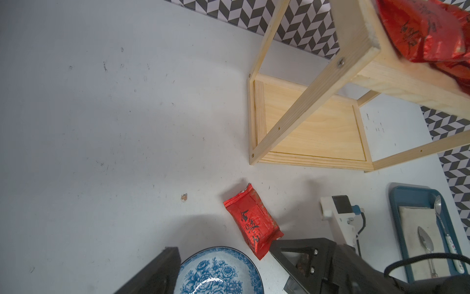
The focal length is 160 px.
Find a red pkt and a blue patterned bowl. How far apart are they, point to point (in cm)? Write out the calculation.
Red pkt: at (258, 227), depth ≈ 25.5 cm
Blue patterned bowl: at (219, 271), depth ≈ 23.3 cm
Offset in the image plane ≈ 7.6 cm
Depth offset = 25.5 - 23.3 = 2.2 cm
Distance = √(offset in the image plane² + depth offset²) = √(7.6² + 2.2²) = 7.9 cm
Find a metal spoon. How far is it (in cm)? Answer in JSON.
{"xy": [438, 205], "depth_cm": 45.3}
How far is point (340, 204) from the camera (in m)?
0.256
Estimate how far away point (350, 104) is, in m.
0.428
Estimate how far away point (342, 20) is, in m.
0.120
